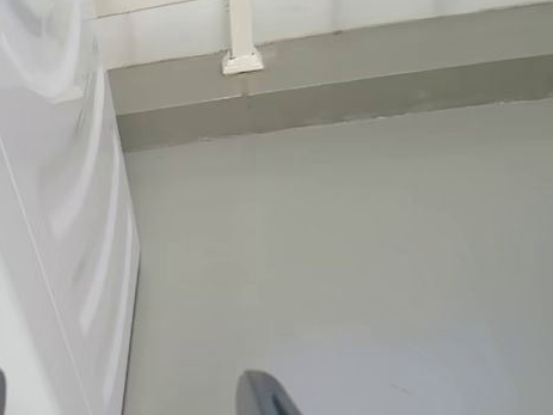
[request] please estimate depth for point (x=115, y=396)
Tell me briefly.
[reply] Relative to the camera, point (x=115, y=396) sits at a depth of 48.4cm.
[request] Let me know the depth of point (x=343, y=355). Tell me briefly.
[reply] The camera is separated from point (x=343, y=355) by 56.8cm.
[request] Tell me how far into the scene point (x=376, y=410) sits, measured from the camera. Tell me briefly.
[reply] The distance from the camera to point (x=376, y=410) is 51.6cm.
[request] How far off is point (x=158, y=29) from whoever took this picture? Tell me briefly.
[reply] The distance from the camera to point (x=158, y=29) is 95.8cm.
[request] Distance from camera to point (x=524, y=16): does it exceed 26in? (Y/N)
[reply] Y
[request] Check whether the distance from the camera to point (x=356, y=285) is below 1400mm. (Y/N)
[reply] Y
